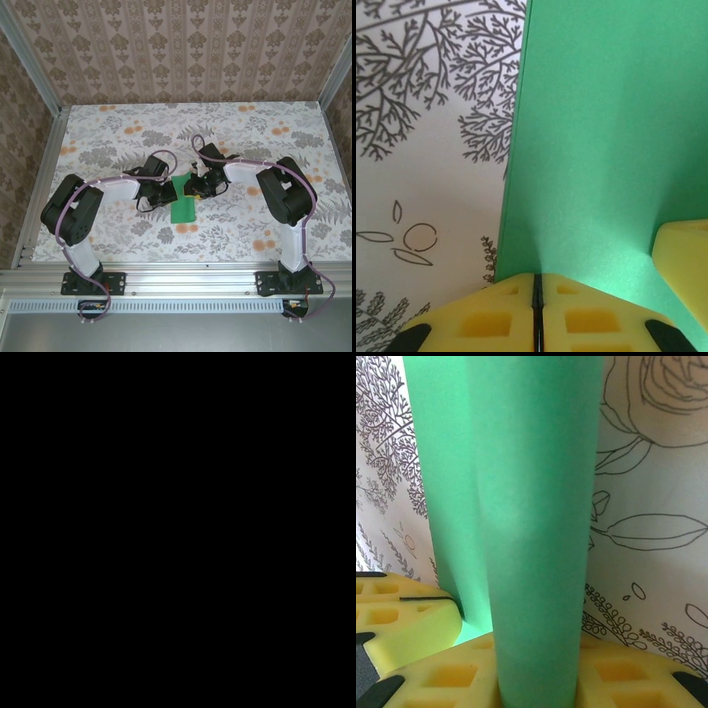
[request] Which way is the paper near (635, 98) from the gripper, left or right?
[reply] Right, as far as I can tell.
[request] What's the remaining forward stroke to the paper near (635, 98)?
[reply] Something like 0.6 in.
